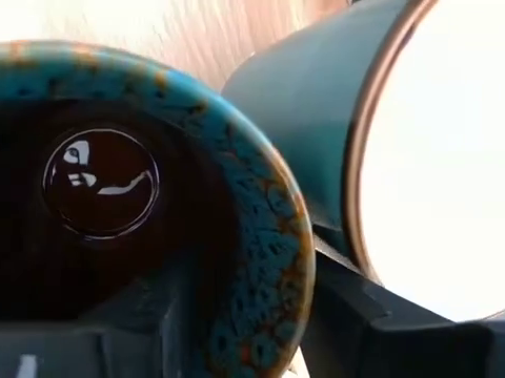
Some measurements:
With respect to the gripper tips, the lateral displacement of the white mug near (465, 158) is 6 cm right.
In the gripper's camera frame, the direction toward the white mug near (465, 158) is up.
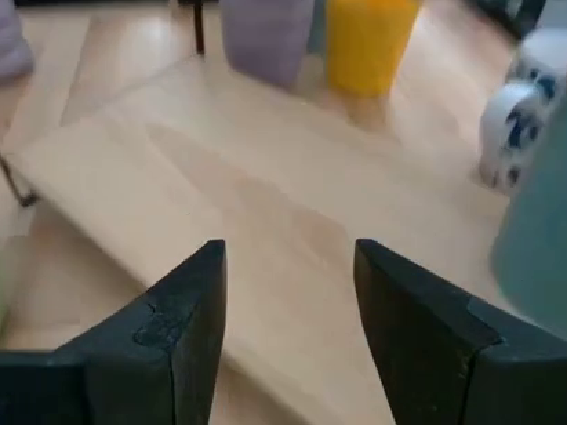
With respect to the gripper tips, the lateral displacement of the partly hidden orange mug near (369, 29) is 10 cm right.
In the gripper's camera frame, the direction toward the partly hidden orange mug near (369, 29) is up.
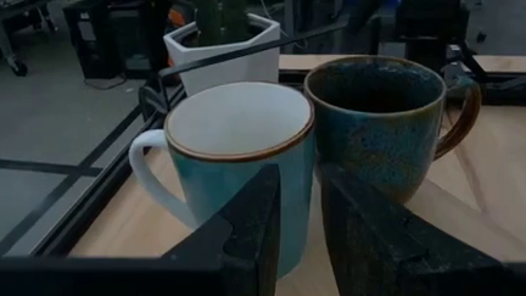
With respect to the gripper tips, the lateral displacement of the dark mug near (384, 119) is 6 cm right.
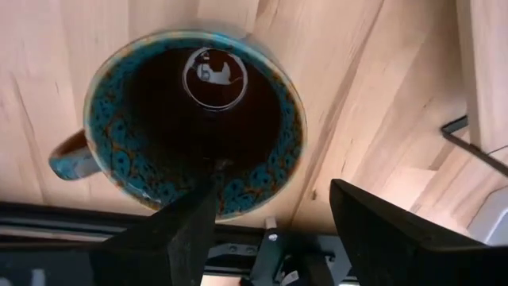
With respect to the gripper tips, the lateral displacement of the dark brown mug near (194, 119) is 6 cm left.
